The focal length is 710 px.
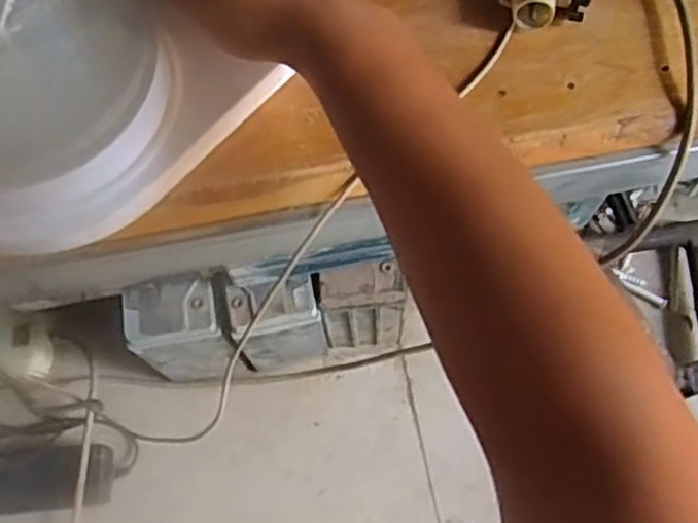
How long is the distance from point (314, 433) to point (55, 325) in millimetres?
290

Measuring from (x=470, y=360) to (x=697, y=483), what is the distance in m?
0.089

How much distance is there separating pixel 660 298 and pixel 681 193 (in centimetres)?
13.2

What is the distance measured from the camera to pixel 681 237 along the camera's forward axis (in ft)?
2.464

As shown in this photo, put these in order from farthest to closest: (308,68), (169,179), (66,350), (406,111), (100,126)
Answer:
(66,350), (169,179), (100,126), (308,68), (406,111)

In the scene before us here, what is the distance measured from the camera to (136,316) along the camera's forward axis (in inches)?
24.60

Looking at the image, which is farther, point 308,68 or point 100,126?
point 100,126

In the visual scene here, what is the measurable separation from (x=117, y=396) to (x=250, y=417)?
0.445 feet

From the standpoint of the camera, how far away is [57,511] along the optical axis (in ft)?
2.378

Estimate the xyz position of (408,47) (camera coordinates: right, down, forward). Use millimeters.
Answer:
(27, -95, 315)

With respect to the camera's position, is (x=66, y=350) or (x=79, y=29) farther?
(x=66, y=350)

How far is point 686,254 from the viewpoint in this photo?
76.9 cm

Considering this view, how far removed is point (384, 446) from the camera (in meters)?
0.718

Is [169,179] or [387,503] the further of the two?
[387,503]

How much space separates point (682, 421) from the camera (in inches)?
8.56

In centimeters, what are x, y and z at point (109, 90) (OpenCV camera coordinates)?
(-11.5, -8.4, 35.8)

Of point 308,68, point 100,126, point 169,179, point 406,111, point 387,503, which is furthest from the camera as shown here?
point 387,503

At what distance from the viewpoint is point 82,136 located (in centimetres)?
36.0

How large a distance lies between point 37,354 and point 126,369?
8.5 centimetres

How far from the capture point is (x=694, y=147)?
16.80 inches

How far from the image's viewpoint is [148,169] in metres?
0.389

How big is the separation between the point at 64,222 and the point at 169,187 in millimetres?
56

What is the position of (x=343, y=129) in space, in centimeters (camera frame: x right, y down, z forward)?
(-0.2, -5.8, 31.4)
